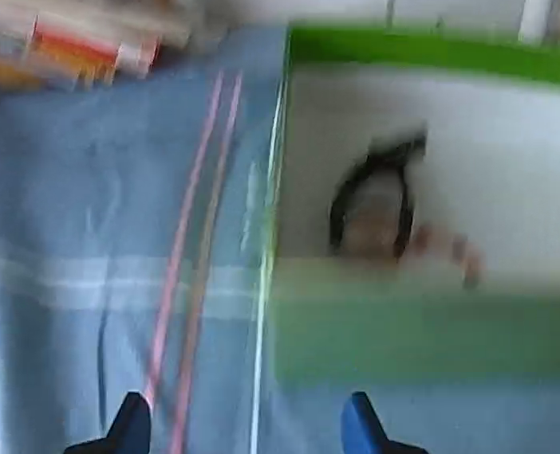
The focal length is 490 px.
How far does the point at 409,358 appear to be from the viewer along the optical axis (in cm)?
17.2

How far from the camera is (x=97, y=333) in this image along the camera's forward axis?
215 millimetres

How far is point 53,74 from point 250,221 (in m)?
0.238

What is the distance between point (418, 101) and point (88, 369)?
0.254 m

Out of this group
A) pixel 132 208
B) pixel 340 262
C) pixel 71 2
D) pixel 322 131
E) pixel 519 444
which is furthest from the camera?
pixel 71 2

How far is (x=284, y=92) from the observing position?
8.60 inches

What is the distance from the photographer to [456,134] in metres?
0.312

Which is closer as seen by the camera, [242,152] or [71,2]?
[242,152]

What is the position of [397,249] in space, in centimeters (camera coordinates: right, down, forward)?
(5.7, 1.0, 23.3)

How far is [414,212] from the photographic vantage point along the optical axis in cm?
26.4

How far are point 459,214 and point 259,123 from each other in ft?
0.479

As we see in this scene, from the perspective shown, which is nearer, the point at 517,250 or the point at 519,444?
the point at 519,444

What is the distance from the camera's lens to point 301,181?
0.879ft

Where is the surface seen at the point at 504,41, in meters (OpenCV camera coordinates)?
(0.144, -0.121, 0.276)

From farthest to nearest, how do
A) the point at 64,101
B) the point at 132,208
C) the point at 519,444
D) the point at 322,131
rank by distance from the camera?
the point at 64,101
the point at 322,131
the point at 132,208
the point at 519,444

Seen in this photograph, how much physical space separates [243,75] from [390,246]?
210 mm

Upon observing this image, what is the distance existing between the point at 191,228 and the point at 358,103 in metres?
0.138

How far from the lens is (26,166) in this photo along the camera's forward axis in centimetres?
31.3

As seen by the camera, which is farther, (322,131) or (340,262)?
(322,131)

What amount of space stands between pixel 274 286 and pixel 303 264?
3.29 inches

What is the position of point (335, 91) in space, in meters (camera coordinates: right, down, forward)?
(0.036, -0.088, 0.308)

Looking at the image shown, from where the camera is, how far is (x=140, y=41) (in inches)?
14.52

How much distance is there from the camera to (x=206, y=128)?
32.7 centimetres
